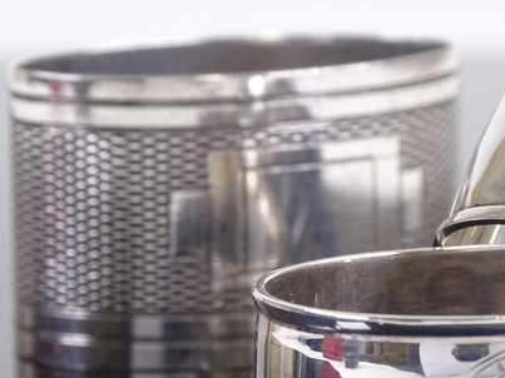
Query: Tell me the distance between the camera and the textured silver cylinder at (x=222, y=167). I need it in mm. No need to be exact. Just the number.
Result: 279
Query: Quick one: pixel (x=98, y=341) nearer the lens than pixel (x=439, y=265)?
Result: no
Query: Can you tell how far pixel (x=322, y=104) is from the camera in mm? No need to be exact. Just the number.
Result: 281
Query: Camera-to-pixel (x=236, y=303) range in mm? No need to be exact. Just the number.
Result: 280
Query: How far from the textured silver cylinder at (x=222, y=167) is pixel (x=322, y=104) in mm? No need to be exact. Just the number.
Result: 13
